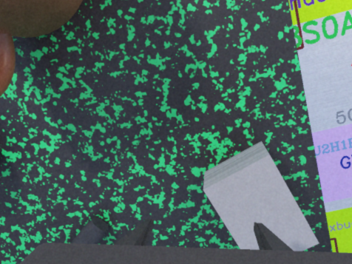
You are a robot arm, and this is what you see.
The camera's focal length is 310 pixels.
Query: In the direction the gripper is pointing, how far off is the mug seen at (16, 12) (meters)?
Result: about 0.008 m
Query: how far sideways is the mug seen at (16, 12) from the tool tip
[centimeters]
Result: left by 8.7 cm
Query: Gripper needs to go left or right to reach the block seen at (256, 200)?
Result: right
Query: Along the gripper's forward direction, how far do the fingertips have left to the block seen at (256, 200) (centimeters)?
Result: about 2.9 cm
